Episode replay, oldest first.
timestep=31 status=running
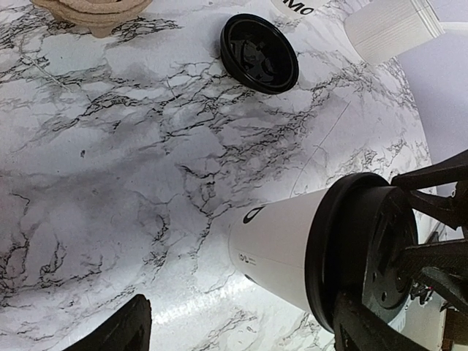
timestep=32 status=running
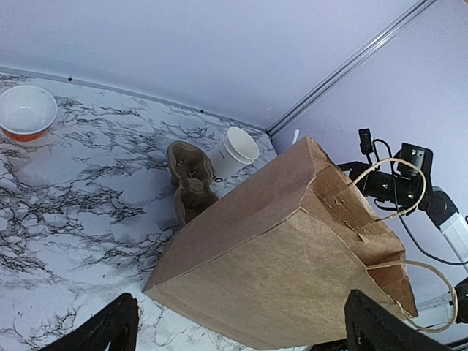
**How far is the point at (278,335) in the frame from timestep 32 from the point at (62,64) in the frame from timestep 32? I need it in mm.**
694

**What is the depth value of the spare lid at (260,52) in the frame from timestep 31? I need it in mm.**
235

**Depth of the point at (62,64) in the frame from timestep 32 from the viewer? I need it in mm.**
428

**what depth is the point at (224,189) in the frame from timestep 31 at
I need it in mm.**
198

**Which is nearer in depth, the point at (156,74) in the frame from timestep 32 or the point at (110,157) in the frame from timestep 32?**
point at (110,157) in the frame from timestep 32

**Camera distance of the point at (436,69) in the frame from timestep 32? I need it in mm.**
560

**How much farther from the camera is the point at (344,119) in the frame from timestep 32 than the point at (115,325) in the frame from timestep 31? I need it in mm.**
735

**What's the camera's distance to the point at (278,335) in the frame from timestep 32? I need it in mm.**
319

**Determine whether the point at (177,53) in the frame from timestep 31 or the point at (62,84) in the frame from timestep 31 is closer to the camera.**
point at (62,84) in the frame from timestep 31

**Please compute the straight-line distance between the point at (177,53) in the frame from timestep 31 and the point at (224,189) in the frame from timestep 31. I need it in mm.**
125

